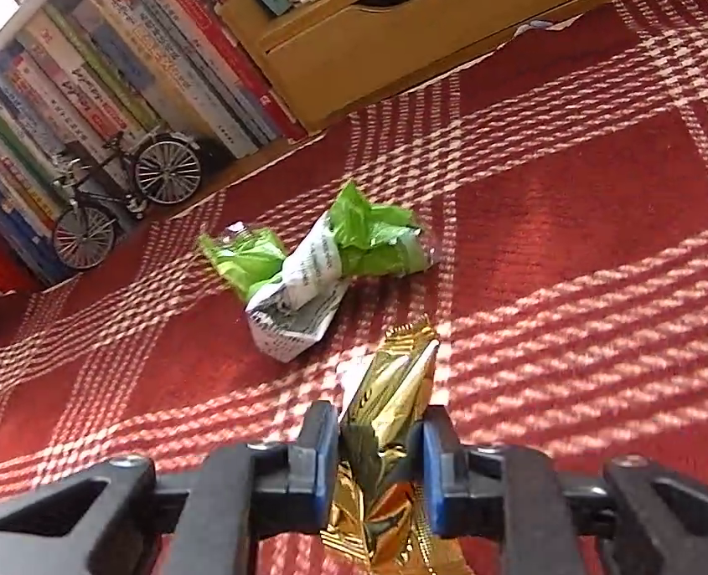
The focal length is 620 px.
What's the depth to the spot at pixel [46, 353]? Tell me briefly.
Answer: About 48.5 cm.
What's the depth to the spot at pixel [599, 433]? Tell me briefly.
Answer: About 17.7 cm.
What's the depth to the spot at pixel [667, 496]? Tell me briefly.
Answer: About 7.7 cm.
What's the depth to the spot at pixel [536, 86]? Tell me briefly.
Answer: About 33.2 cm.
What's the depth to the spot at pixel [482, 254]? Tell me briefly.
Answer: About 26.4 cm.
